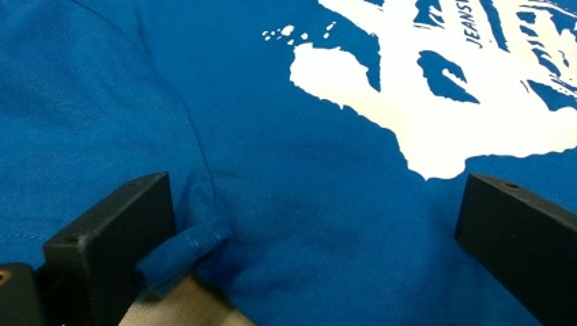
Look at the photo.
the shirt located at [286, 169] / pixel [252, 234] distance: 25 mm.
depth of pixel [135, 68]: 123 mm.
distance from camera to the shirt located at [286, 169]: 102 mm.
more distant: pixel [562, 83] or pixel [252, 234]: Pixel [562, 83].
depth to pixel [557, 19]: 142 mm.
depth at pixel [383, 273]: 86 mm.
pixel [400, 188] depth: 100 mm.
